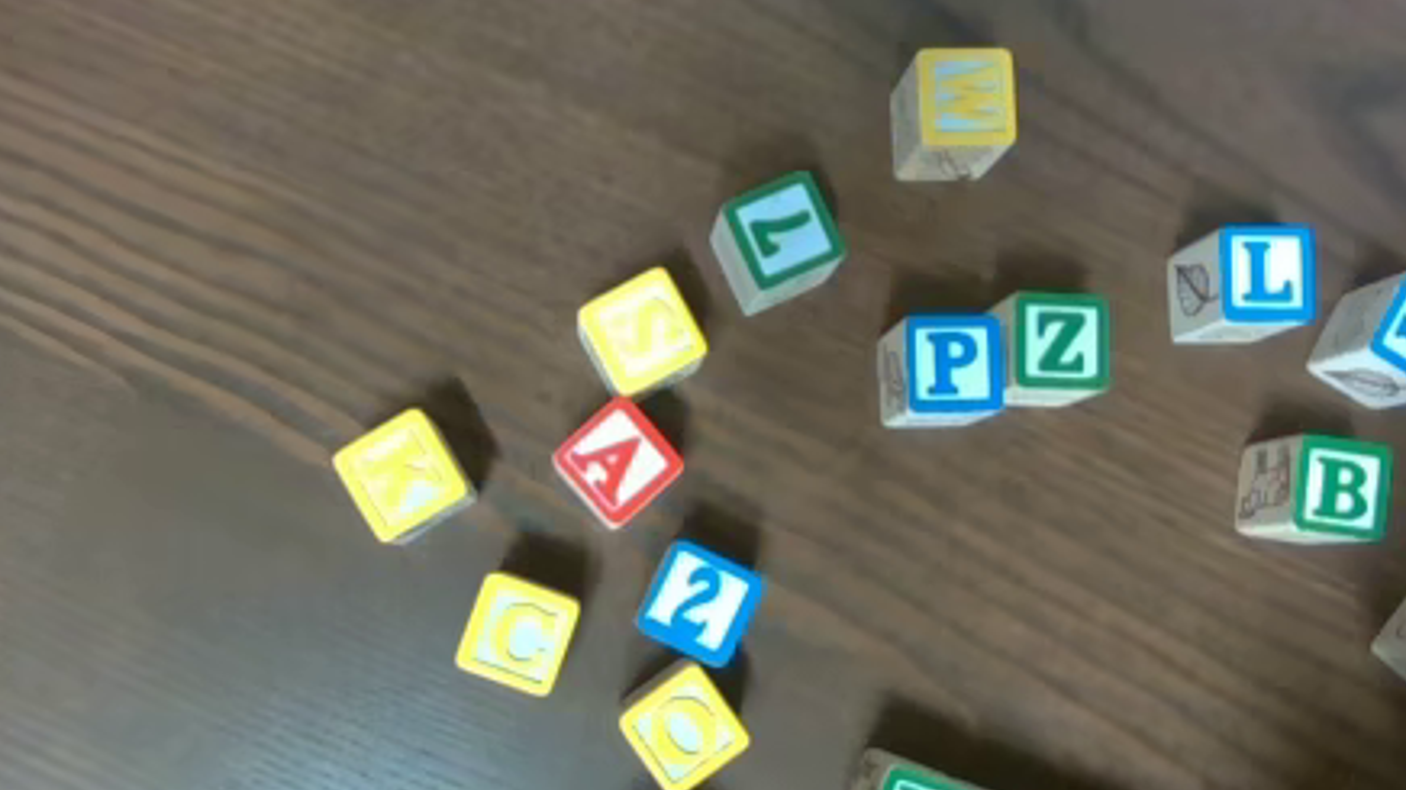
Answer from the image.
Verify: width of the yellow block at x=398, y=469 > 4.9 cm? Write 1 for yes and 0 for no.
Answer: 0
